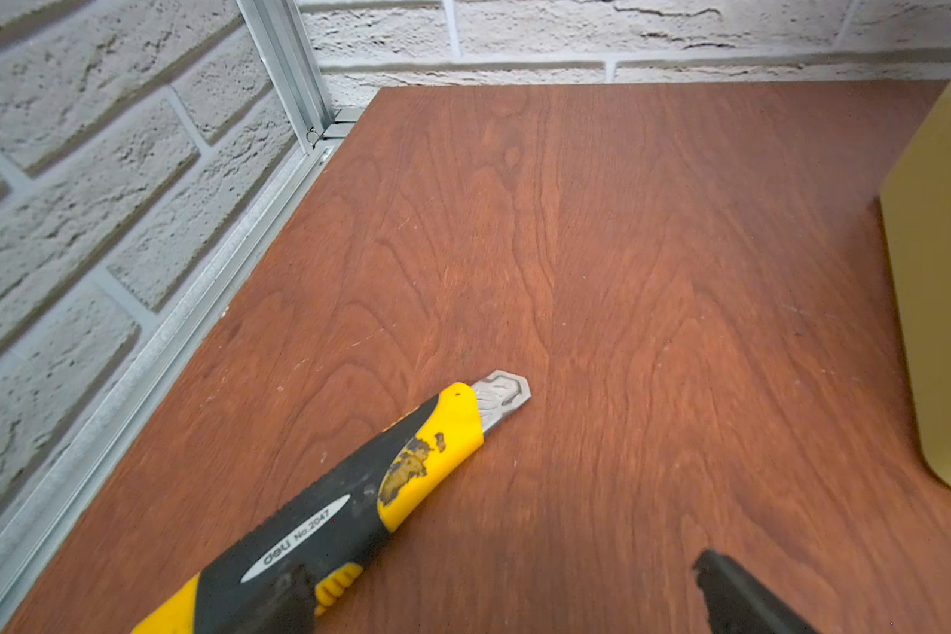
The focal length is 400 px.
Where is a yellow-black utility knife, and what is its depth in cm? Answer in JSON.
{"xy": [332, 528], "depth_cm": 13.7}
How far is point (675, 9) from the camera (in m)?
0.337
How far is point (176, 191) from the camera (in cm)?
29.1
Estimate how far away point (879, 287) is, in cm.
20.9
